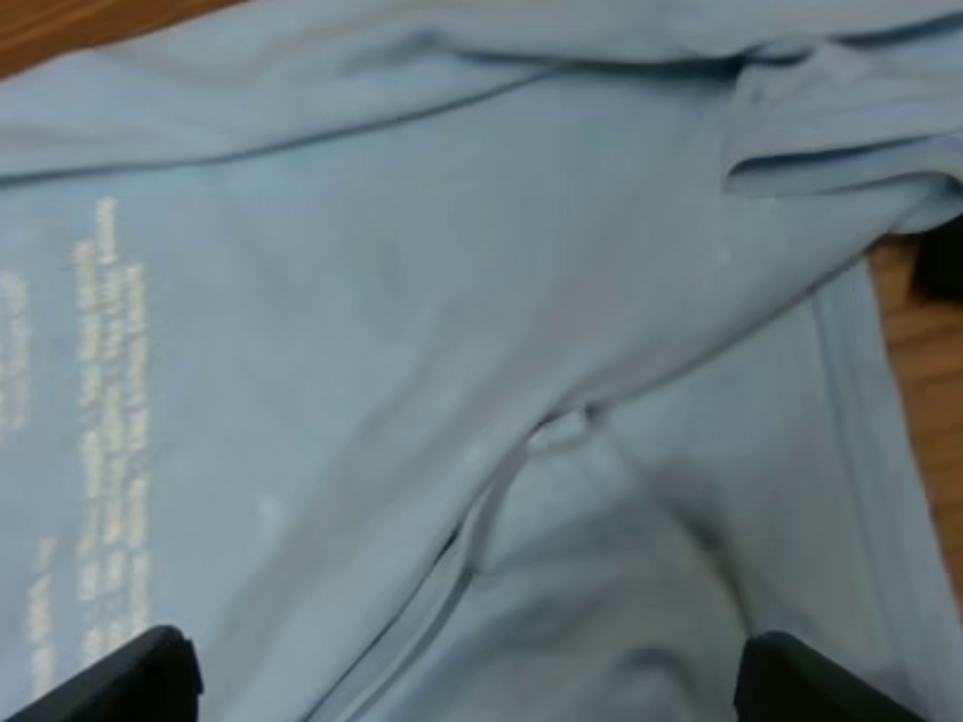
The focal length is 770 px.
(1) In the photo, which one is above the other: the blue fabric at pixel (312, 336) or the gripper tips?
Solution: the blue fabric at pixel (312, 336)
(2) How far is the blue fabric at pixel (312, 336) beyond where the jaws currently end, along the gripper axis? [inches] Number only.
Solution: 5.5
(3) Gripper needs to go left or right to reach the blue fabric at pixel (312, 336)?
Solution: left
